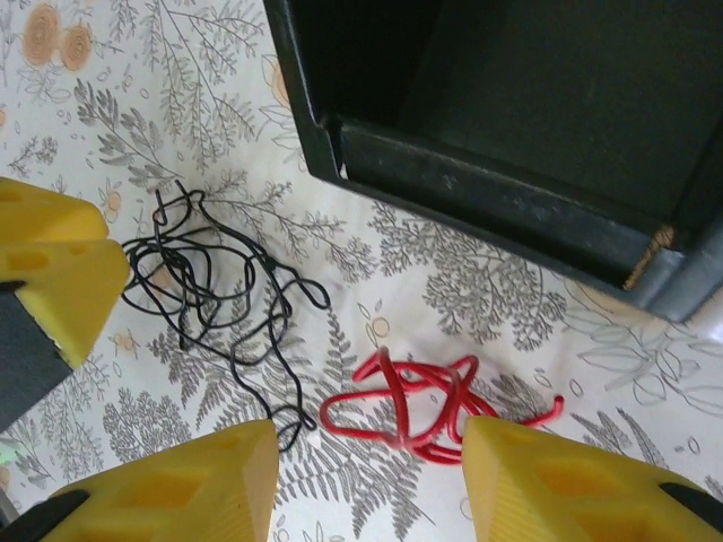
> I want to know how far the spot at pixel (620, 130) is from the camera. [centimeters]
13.9 centimeters
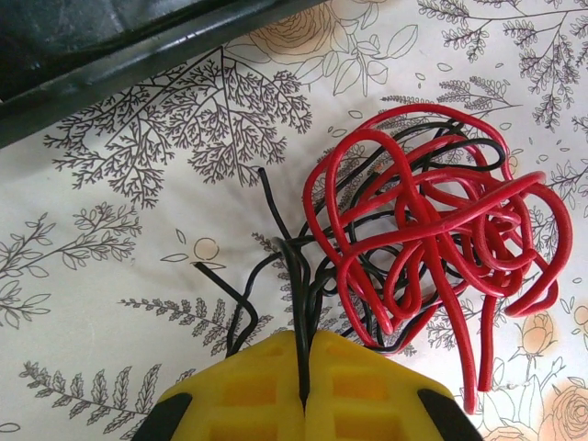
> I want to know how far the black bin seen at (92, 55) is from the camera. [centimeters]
7.9 centimeters
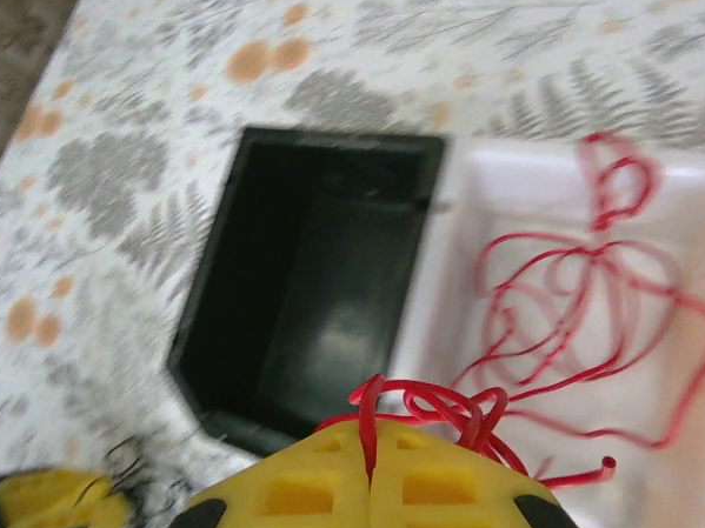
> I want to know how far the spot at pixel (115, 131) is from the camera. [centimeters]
43.1 centimeters
